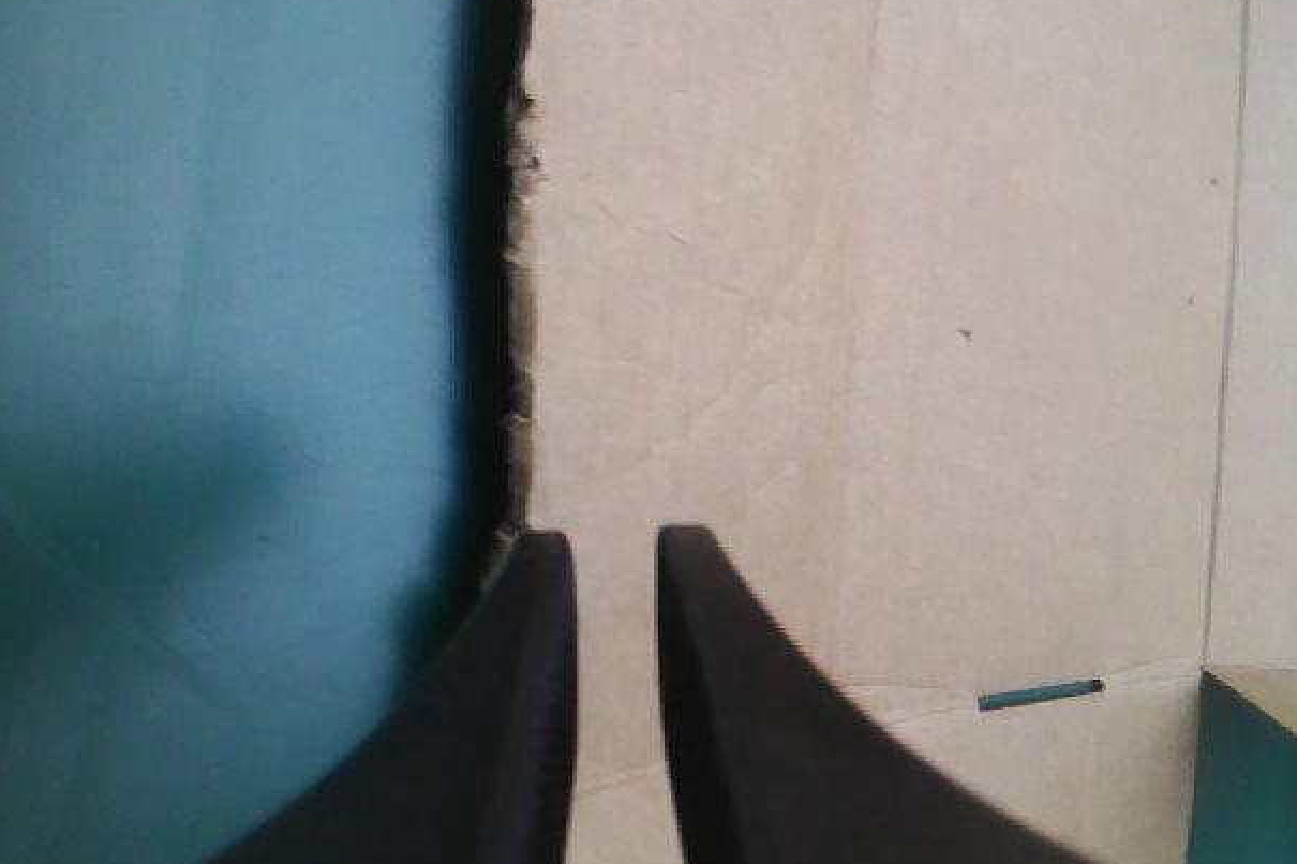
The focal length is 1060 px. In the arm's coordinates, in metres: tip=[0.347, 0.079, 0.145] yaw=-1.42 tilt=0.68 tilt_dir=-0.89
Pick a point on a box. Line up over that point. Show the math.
Box: at (895, 299)
Going straight down, the gripper lands at: (371, 509)
Gap right in the picture ≈ 0.133 m
Gap up in the picture ≈ 0.031 m
Picture right, in the arm's axes = (cos(yaw), sin(yaw)) = (cos(-1.42), sin(-1.42)) = (0.150, -0.989)
Picture up, in the arm's axes = (-sin(yaw), cos(yaw)) = (0.989, 0.150)
Move = gap right × picture right + gap up × picture up = 0.133 × (0.150, -0.989) + 0.031 × (0.989, 0.150) = (0.051, -0.127) m
New position = tip + move = (0.347, 0.079) + (0.051, -0.127) = (0.398, -0.048) m
Length of the move = √(0.051² + (-0.127)²) = 0.137 m
Lined up to begin with (within 0.02 m)? 0.137 ≥ 0.02, so no
